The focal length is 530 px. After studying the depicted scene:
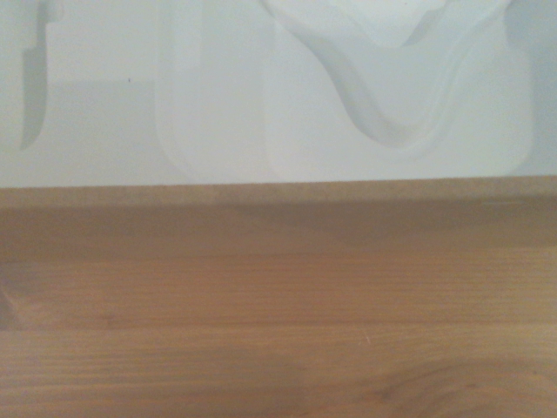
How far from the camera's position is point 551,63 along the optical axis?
274mm

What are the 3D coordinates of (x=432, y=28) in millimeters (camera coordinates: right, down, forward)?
(82, -98, 278)

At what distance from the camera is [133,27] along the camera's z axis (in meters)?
0.278

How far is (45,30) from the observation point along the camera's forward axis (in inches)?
11.09

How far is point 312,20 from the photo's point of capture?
27.9 centimetres

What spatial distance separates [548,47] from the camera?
0.276 meters

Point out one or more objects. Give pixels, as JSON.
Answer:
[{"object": "table", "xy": [260, 331]}, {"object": "insert", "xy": [347, 88]}, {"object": "box wall", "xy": [278, 201]}]

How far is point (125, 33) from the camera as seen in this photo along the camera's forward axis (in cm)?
27.7

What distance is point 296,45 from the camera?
276 mm

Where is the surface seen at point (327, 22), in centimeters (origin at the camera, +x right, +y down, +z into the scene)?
(2.7, -10.2, 27.9)

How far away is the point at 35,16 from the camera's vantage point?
285mm
